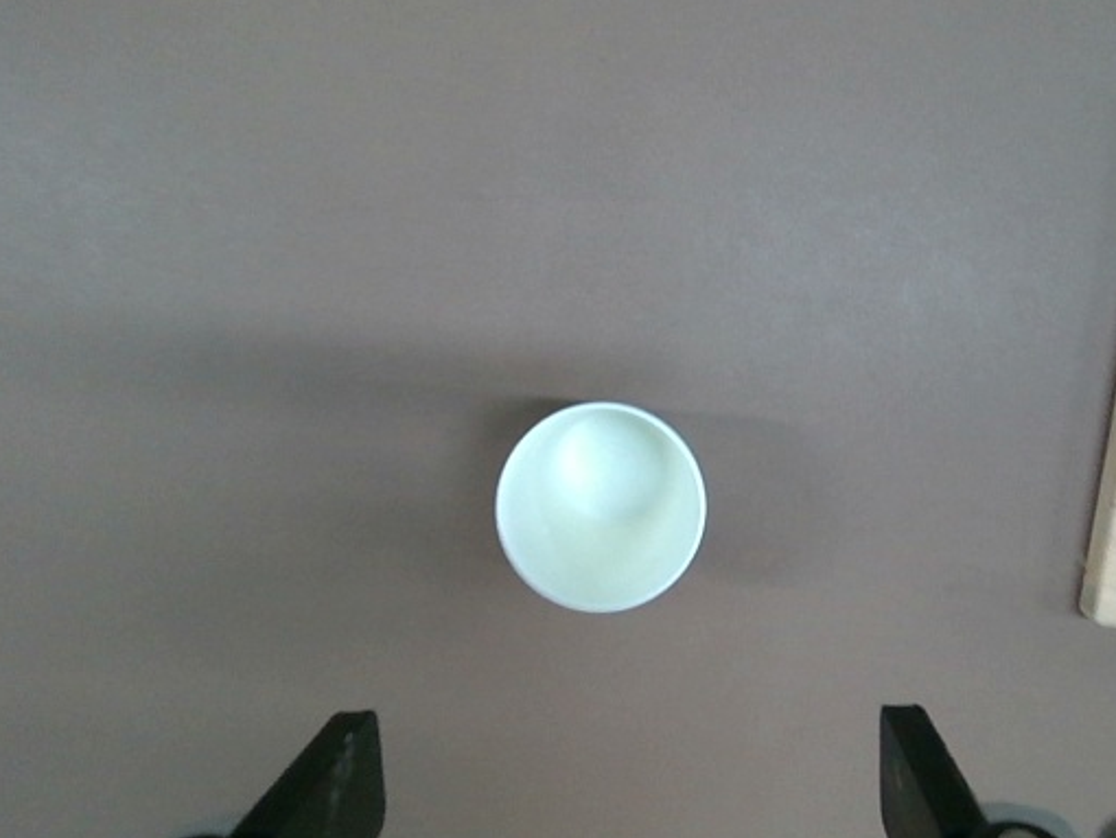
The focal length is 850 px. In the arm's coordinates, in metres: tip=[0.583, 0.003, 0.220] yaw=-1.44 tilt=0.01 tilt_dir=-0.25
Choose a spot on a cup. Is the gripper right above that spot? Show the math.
Cup: at (600, 495)
Where the gripper would land: (653, 506)
Gap right in the image ≈ -0.024 m
Gap up in the image ≈ 0.003 m
Image right, in the arm's axes = (cos(yaw), sin(yaw)) = (cos(-1.44), sin(-1.44)) = (0.130, -0.991)
Image up, in the arm's axes = (-sin(yaw), cos(yaw)) = (0.991, 0.130)
Move = gap right × image right + gap up × image up = -0.024 × (0.130, -0.991) + 0.003 × (0.991, 0.130) = (0.000, 0.024) m
New position = tip + move = (0.583, 0.003) + (0.000, 0.024) = (0.583, 0.027) m
Distance to move = √(0.000² + 0.024²) = 0.024 m
Lined up (within 0.02 m)? 0.024 ≥ 0.02, so no
